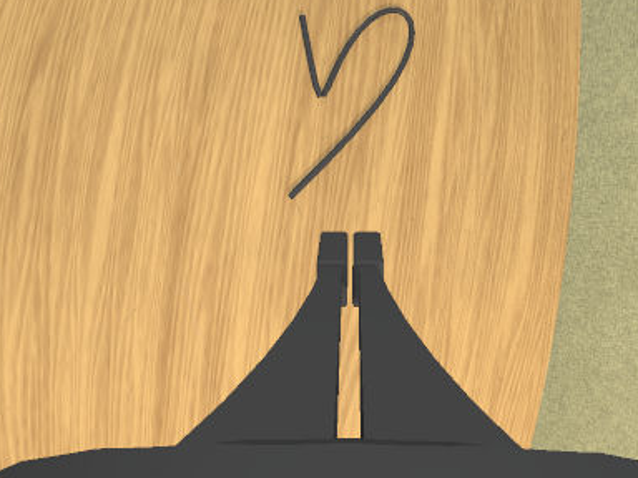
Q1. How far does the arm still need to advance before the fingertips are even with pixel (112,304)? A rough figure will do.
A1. 13cm

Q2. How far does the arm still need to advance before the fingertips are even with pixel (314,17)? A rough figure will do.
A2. 24cm

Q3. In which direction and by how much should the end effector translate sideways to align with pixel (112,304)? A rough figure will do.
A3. left 14cm

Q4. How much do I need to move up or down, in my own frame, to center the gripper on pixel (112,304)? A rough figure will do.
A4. down 11cm

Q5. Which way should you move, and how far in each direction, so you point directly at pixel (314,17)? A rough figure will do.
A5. left 2cm and up 5cm

